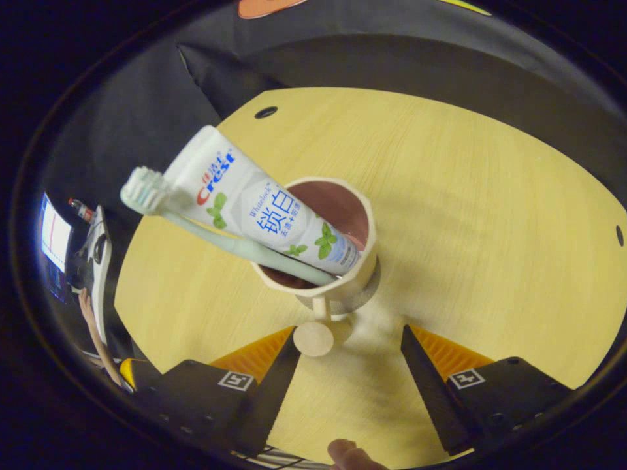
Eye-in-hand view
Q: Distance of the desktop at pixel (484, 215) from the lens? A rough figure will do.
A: The distance between the lens and the desktop at pixel (484, 215) is 18 centimeters.
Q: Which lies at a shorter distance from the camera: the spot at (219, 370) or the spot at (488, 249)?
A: Of the two, the spot at (219, 370) and the spot at (488, 249), the one nearest the camera is the spot at (219, 370).
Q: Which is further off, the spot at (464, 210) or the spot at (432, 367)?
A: Out of the spot at (464, 210) and the spot at (432, 367), the one further from the camera is the spot at (464, 210).
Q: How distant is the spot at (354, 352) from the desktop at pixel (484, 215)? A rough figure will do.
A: Between the desktop at pixel (484, 215) and the spot at (354, 352), the distance is 23 centimeters.
